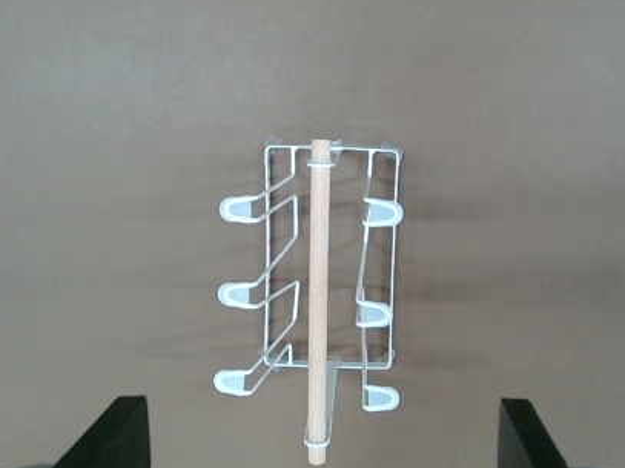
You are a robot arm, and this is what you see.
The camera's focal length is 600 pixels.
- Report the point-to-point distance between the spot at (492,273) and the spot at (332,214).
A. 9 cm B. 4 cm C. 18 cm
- C
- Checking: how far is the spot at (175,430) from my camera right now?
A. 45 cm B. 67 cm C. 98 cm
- B
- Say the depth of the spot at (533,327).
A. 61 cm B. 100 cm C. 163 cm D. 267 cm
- A
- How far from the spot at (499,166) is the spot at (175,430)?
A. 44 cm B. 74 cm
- A
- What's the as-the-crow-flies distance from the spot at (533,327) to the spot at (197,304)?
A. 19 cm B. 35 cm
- B
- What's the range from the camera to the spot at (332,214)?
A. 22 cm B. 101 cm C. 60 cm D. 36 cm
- C
